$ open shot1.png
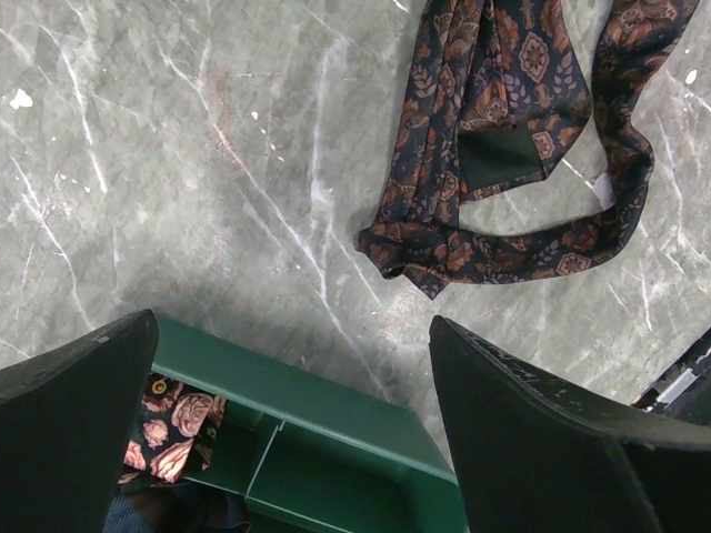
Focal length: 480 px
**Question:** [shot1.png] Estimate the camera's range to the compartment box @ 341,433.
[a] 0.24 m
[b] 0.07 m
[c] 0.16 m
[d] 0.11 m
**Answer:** a

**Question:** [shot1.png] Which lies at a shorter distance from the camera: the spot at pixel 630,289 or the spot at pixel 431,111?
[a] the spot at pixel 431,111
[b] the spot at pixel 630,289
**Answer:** a

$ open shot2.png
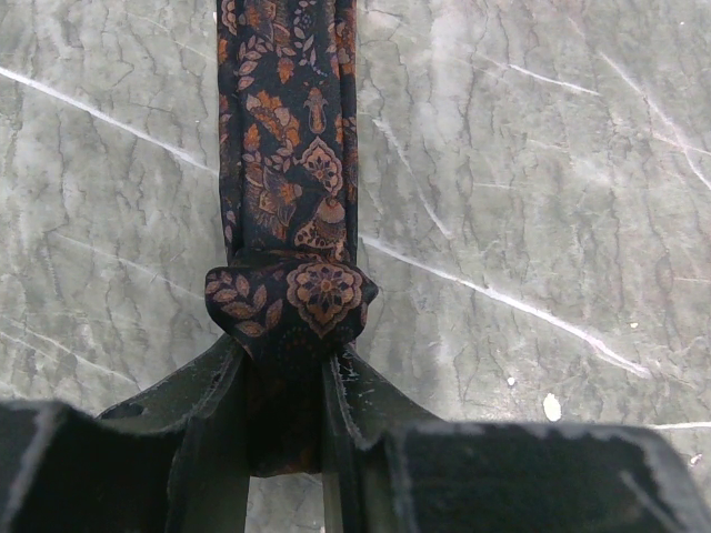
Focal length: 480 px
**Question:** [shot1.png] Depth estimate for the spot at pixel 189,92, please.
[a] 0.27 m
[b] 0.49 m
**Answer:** a

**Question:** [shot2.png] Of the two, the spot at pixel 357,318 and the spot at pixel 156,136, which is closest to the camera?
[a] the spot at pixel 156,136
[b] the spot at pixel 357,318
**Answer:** b

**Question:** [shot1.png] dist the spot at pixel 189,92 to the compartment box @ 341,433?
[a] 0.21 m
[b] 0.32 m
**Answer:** a

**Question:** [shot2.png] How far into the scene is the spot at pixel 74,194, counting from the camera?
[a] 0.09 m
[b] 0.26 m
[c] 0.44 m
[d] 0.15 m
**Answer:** d

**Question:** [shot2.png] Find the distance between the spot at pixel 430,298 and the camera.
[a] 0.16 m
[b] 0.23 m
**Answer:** a

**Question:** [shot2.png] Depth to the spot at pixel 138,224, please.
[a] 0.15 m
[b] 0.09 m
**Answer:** a

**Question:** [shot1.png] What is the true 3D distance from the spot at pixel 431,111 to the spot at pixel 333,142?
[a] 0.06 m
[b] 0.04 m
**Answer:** a

